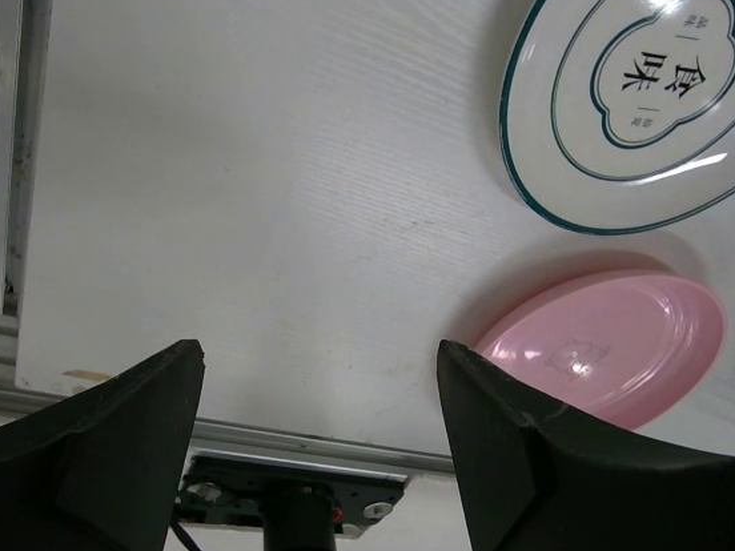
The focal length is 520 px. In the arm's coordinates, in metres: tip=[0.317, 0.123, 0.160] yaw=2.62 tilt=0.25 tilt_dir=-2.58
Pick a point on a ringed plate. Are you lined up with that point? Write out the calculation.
Ringed plate: pixel (633, 87)
Going straight down, the gripper lands at: (290, 148)
Gap right in the picture ≈ 0.172 m
Gap up in the picture ≈ 0.025 m
Picture right, in the arm's axes = (cos(yaw), sin(yaw)) = (cos(2.62), sin(2.62)) = (-0.867, 0.498)
Picture up, in the arm's axes = (-sin(yaw), cos(yaw)) = (-0.498, -0.867)
Move = gap right × picture right + gap up × picture up = 0.172 × (-0.867, 0.498) + 0.025 × (-0.498, -0.867) = (-0.162, 0.064) m
Target = tip + move = (0.317, 0.123) + (-0.162, 0.064) = (0.155, 0.187) m
Length of the move = √((-0.162)² + 0.064²) = 0.174 m
Lined up (within 0.02 m)? 0.174 ≥ 0.02, so no
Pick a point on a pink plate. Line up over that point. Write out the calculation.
Pink plate: pixel (606, 346)
Going straight down, the gripper lands at: (290, 148)
Gap right in the picture ≈ 0.231 m
Gap up in the picture ≈ -0.174 m
Picture right, in the arm's axes = (cos(yaw), sin(yaw)) = (cos(2.62), sin(2.62)) = (-0.867, 0.498)
Picture up, in the arm's axes = (-sin(yaw), cos(yaw)) = (-0.498, -0.867)
Move = gap right × picture right + gap up × picture up = 0.231 × (-0.867, 0.498) + (-0.174) × (-0.498, -0.867) = (-0.114, 0.266) m
Target = tip + move = (0.317, 0.123) + (-0.114, 0.266) = (0.203, 0.389) m
Length of the move = √((-0.114)² + 0.266²) = 0.289 m
Lined up to begin with (within 0.02 m)? 0.289 ≥ 0.02, so no
